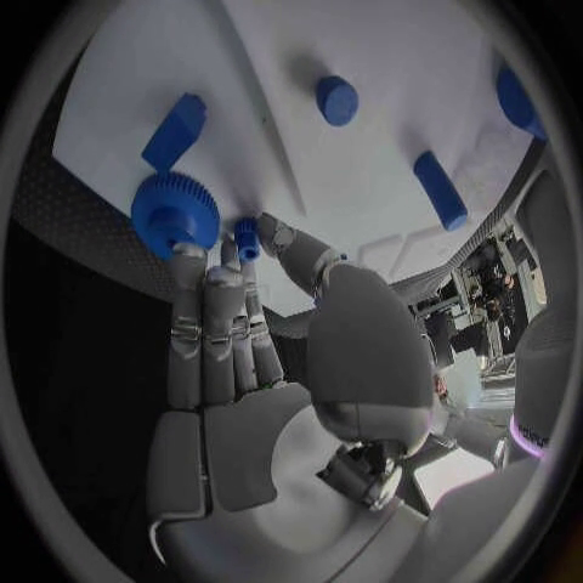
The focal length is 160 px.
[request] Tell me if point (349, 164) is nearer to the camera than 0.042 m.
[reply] no
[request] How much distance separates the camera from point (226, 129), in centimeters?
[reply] 6.0 cm
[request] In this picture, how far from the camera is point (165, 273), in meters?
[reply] 0.155 m
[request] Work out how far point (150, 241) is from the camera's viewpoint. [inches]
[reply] 3.2 in
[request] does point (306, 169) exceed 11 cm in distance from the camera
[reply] no
